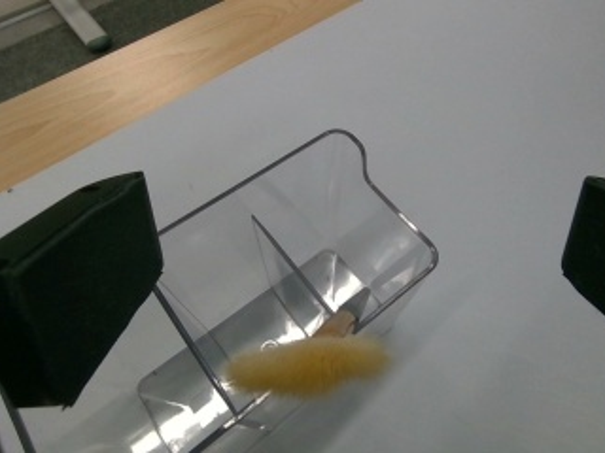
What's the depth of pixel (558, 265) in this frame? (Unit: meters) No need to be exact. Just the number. 0.23
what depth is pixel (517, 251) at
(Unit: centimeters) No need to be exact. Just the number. 24
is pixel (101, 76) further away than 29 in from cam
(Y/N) N
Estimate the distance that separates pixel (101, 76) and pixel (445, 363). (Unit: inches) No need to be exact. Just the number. 13
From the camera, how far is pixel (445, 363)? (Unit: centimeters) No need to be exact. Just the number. 21
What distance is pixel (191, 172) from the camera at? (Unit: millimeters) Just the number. 270
